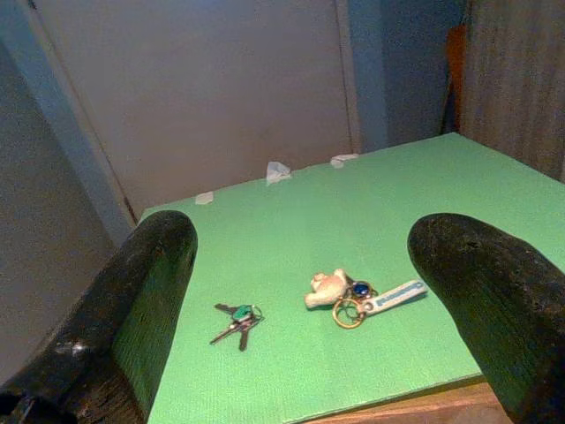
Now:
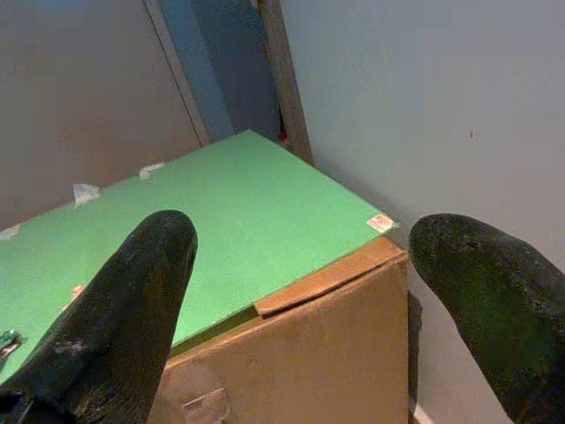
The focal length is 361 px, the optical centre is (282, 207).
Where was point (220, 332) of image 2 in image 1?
hidden
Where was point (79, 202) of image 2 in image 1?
[270, 180]
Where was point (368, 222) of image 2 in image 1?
out of view
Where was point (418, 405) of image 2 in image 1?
out of view
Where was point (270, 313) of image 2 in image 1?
out of view
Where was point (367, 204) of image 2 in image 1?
out of view
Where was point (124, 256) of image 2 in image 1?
on the gripper
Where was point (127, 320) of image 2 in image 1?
on the gripper
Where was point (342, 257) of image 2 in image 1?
out of view
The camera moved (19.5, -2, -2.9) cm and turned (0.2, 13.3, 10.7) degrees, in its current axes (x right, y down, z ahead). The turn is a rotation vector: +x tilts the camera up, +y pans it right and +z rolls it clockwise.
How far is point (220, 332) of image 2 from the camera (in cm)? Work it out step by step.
In image 1: hidden, so can't triangulate
Estimated depth ~ 33.9 cm
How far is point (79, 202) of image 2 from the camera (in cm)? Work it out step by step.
In image 1: (270, 180)
Lens distortion: small
Without the rotation = (270, 180) rotated by (-0.2, -13.3, -10.7) degrees = (179, 191)
Parallax in x = 179 - 79 = 100 px
Pixels from centre = 179 - 282 = -103 px
Depth = (focal length * move right - pixels from centre * move ahead) / parallax = (361 * 19.5 - (-103) * (-2.9)) / 100 = (7039.5 - 298.7) / 100 = 6740.8 / 100 = 67.4 cm
